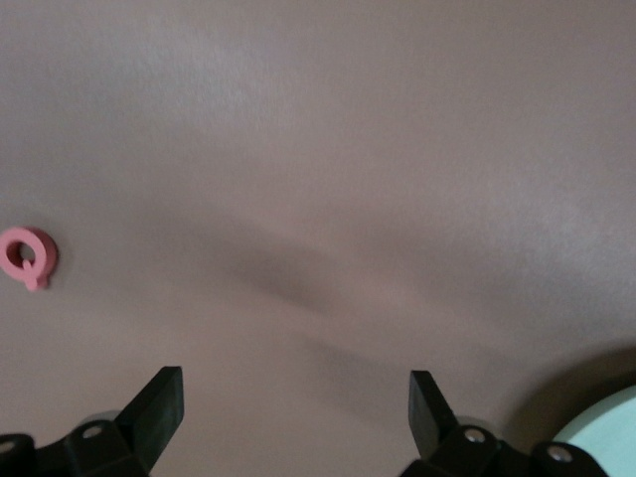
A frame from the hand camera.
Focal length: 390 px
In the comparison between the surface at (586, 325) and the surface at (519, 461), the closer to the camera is the surface at (519, 461).
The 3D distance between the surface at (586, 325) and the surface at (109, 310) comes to 11.3 inches.
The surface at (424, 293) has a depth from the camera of 8.8 inches.
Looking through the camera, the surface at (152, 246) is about 9.0 inches away.
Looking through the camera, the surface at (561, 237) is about 8.3 inches away.
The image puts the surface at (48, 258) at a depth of 9.0 inches.
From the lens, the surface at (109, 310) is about 9.5 inches away.
